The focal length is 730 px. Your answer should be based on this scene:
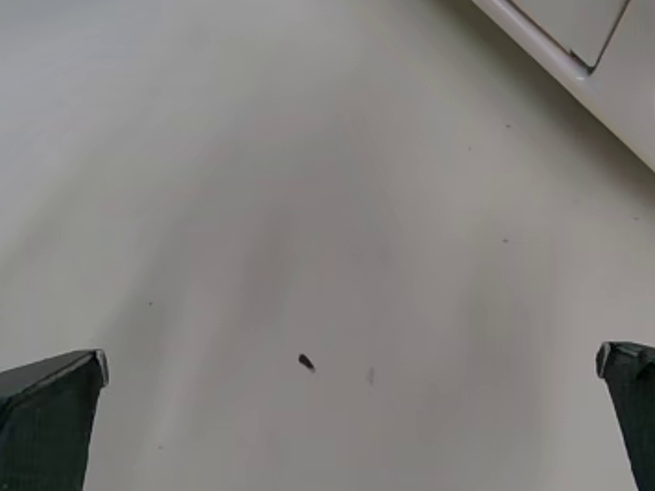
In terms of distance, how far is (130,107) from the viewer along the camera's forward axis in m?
0.21

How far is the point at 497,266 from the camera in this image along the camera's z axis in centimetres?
19.5

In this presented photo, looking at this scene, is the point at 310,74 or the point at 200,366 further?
the point at 310,74

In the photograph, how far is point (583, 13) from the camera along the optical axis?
0.20 metres

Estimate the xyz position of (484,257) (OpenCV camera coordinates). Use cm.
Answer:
(4.2, 0.3, 19.7)

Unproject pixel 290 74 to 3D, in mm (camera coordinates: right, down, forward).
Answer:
(-11, -52, 231)

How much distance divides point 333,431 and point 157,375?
0.139ft

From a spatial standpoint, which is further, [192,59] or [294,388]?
[192,59]

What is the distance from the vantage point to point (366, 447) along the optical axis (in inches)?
6.14

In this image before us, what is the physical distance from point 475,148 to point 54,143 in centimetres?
11.9

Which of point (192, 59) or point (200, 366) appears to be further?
point (192, 59)

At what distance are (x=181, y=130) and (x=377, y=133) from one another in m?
0.06

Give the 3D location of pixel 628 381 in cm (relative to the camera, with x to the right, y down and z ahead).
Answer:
(4.0, 1.8, 9.4)

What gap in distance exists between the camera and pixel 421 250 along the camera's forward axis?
195 millimetres

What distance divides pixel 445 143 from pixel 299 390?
0.304ft

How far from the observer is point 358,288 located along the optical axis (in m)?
0.19

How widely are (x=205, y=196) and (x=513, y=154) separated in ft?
0.30

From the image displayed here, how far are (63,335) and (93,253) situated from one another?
2.4cm

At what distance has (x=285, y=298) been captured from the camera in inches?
7.15

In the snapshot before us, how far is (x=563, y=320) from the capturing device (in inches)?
7.33

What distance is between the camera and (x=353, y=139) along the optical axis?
0.22m
